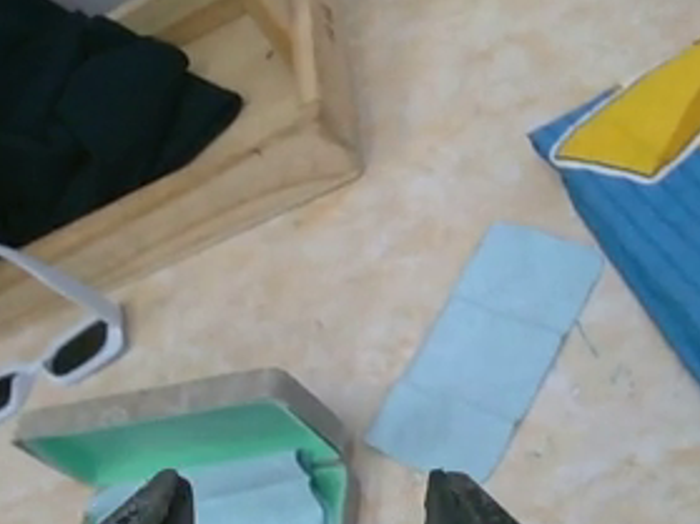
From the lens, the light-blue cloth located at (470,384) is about 0.47 metres away.
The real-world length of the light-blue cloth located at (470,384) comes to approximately 0.14 metres.
